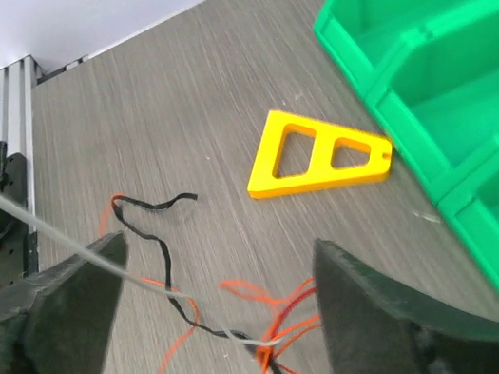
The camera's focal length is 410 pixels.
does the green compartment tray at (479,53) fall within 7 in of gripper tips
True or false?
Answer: false
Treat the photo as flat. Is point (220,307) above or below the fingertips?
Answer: below
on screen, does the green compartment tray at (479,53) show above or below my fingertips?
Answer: above
